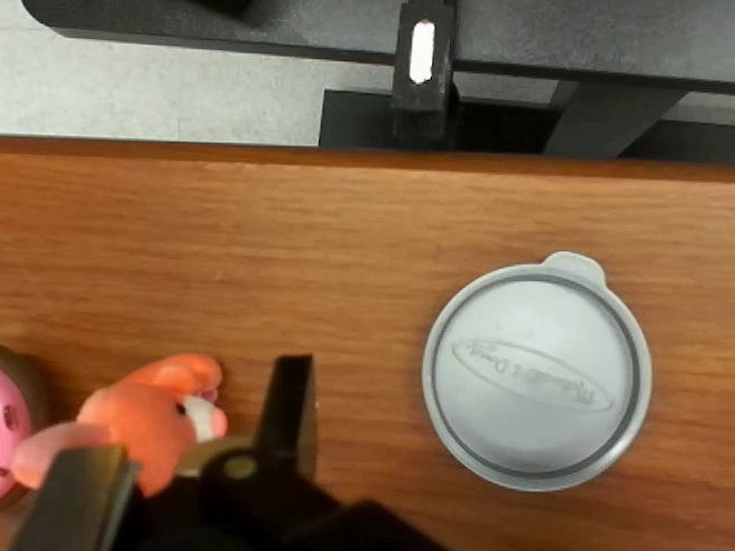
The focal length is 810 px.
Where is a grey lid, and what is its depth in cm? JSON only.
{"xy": [534, 351], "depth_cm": 25.1}
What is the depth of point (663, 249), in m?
0.251
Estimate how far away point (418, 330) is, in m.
0.257
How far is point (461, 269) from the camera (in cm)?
25.7
